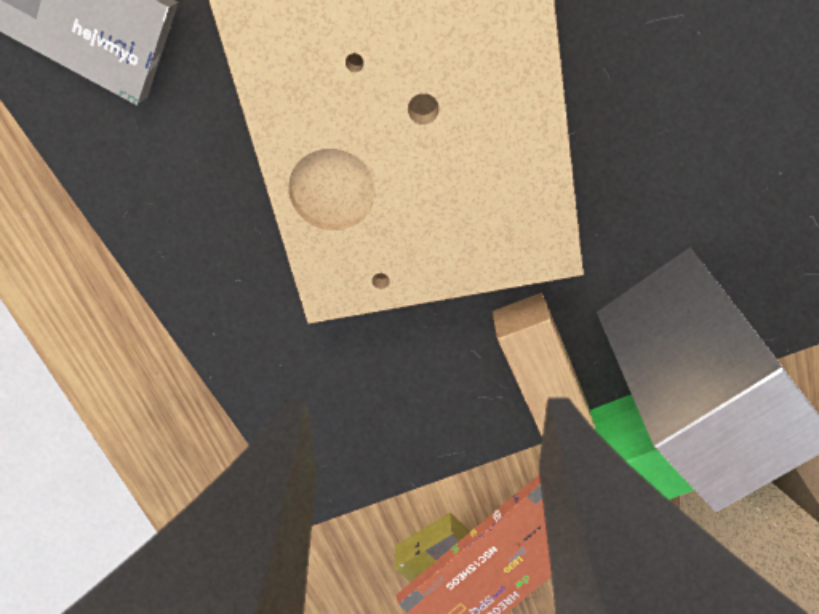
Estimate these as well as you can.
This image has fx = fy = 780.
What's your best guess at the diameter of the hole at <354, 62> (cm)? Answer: roughly 0.8 cm
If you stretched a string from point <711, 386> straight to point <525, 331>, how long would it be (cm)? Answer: roughly 9.9 cm
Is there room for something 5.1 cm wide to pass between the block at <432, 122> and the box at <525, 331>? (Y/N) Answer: N
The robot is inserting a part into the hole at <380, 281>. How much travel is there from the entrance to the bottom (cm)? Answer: roughly 1.1 cm
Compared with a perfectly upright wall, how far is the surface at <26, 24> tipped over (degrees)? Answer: roughly 79°
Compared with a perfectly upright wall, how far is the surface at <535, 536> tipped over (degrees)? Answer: roughly 76°
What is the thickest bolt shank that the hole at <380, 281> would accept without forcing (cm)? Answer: roughly 0.9 cm
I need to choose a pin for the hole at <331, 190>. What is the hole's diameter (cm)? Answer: roughly 3.9 cm
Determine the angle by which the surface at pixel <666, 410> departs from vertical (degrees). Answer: roughly 0°
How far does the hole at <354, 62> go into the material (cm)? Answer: roughly 1.4 cm
